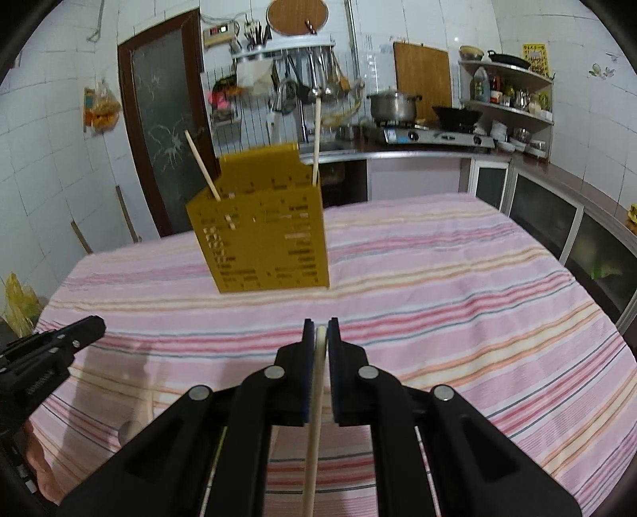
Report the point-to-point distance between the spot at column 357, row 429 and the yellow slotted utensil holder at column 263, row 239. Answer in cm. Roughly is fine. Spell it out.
twenty-one centimetres
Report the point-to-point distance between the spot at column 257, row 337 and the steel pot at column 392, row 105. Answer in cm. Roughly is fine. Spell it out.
one hundred twenty centimetres
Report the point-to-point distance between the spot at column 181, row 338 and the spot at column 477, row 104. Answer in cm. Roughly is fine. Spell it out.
two hundred nine centimetres
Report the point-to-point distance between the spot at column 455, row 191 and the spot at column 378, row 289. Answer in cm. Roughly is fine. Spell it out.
one hundred twenty-one centimetres
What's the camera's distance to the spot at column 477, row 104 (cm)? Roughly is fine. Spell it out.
one hundred twenty-five centimetres
